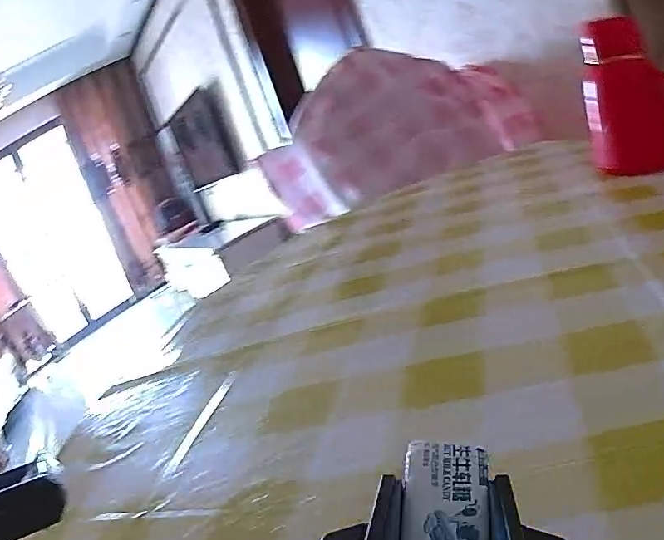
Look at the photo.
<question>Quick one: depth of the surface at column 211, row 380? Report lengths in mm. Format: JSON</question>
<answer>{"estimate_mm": 494}</answer>
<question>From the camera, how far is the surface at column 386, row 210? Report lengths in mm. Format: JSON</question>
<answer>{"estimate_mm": 880}</answer>
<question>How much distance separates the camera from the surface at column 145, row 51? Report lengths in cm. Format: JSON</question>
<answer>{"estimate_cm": 441}</answer>
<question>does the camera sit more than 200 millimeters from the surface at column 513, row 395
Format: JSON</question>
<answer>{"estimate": true}</answer>
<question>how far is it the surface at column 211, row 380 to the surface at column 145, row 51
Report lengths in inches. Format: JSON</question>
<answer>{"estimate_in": 190}</answer>
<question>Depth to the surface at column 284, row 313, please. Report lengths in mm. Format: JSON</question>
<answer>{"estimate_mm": 588}</answer>
